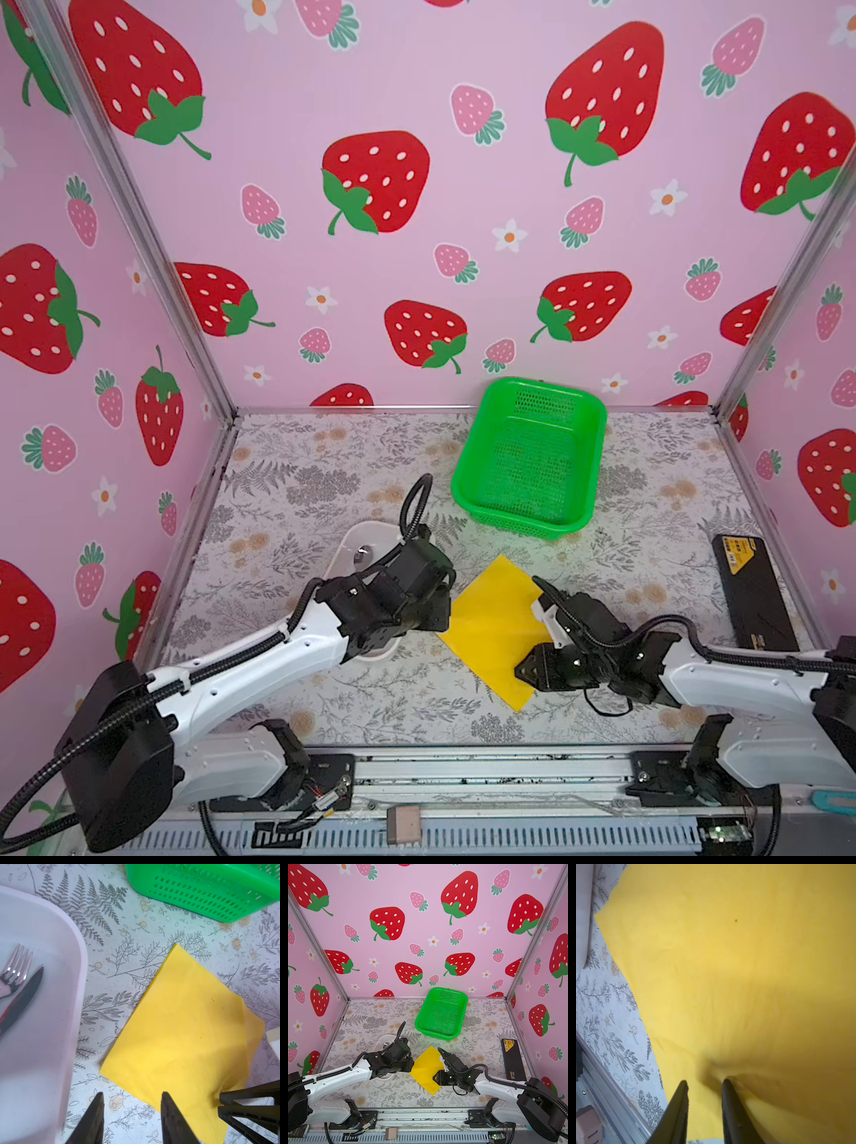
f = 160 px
What would it take, sideways and vertically, for the arm to point at the yellow paper napkin at (774, 961)?

Go 3.1 centimeters right and 7.1 centimeters up.

